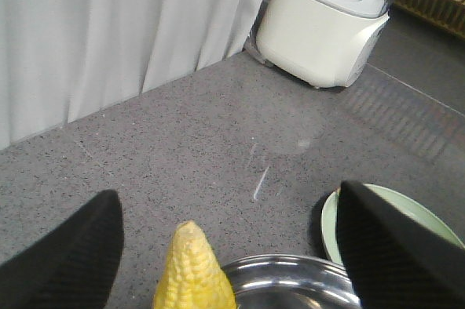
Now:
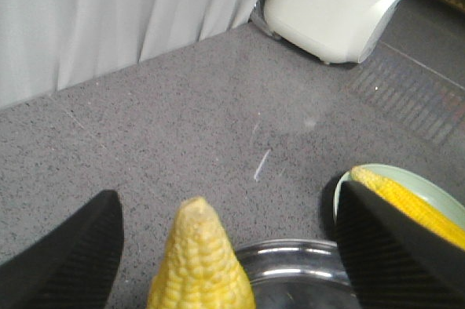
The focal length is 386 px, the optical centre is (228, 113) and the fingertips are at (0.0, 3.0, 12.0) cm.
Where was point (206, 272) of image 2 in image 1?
[196, 278]
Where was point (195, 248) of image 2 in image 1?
[187, 259]
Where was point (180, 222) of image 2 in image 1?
[176, 240]
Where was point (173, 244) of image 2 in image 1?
[171, 257]
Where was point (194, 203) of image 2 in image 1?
[186, 225]
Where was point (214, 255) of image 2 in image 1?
[202, 265]
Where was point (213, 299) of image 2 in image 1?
[202, 299]
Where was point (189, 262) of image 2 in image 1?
[183, 270]
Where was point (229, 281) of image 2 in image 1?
[214, 286]
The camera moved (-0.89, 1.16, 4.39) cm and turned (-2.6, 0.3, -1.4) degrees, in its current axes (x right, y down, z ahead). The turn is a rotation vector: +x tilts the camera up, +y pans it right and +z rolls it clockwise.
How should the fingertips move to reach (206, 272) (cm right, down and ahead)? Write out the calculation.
In image 1: (196, 278)
Lens distortion: small
Without the rotation = (196, 278) rotated by (2.6, -0.3, 1.4) degrees = (191, 257)
Disparity in x = 191 - 206 = -15 px
Pixels from centre = 191 - 228 = -37 px
Depth = (focal length * move right - pixels from centre * move ahead) / disparity = (386 * (-0.89) - (-37) * 4.39) / (-15) = (-343.54 - (-162.43)) / (-15) = -181.11 / (-15) = 12.1 cm
Right of the camera = (x - centre x) * depth / focal length = (206 - 228) * 12.1 / 386 = -0.7 cm
Down from the camera = (y - centre y) * depth / focal length = (272 - 113) * 12.1 / 386 = 5.0 cm
Offset = (right, down, depth) - fingertips = (-0.7, 5.0, 12.1) - (0.0, 3.0, 12.0) = (-0.7, 2.0, 0.1) cm
Between the fingers? no
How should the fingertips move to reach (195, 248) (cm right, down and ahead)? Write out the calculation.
In image 1: (187, 259)
Lens distortion: small, but the point shifts too little to triangulate reliably
Depth by eye ~ 12.1 cm
Right of the camera = (x - centre x) * depth / focal length = (195 - 228) * 12.1 / 386 = -1.0 cm
Down from the camera = (y - centre y) * depth / focal length = (248 - 113) * 12.1 / 386 = 4.2 cm
Offset = (right, down, depth) - fingertips = (-1.0, 4.2, 12.1) - (0.0, 3.0, 12.0) = (-1.0, 1.2, 0.1) cm
Between the fingers? maybe
